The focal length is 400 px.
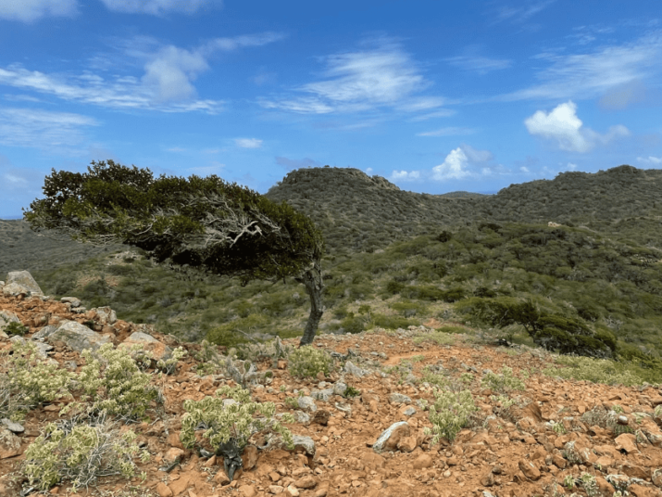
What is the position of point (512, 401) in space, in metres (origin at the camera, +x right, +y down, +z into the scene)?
(3.06, 2.57, 6.47)

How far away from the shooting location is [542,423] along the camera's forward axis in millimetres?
5844

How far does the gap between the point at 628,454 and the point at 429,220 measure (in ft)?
219

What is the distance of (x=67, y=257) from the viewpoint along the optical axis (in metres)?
56.7

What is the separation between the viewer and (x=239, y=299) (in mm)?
32425

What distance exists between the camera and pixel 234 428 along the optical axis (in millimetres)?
5024

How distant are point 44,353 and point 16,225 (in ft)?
310

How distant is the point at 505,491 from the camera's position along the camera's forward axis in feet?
13.4

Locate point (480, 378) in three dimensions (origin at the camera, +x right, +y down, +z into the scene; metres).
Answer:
(3.71, 3.20, 9.54)

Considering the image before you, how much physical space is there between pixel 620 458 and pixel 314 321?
32.9 ft

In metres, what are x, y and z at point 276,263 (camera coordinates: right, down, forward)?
(-1.58, 0.45, 11.90)

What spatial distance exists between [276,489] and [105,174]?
11368mm

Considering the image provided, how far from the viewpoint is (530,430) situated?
5.55m

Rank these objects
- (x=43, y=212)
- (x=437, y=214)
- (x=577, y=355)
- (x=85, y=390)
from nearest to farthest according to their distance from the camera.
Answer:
1. (x=85, y=390)
2. (x=43, y=212)
3. (x=577, y=355)
4. (x=437, y=214)

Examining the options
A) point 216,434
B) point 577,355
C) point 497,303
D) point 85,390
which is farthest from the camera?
point 497,303

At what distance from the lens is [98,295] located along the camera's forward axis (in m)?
36.0

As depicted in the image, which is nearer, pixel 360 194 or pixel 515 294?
pixel 515 294

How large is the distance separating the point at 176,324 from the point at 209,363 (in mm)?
21532

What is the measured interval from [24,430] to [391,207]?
68.6 meters

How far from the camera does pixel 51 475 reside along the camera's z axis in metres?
4.05

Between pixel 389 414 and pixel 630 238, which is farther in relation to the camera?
pixel 630 238

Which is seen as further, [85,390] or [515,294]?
[515,294]

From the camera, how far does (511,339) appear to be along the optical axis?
17.4m
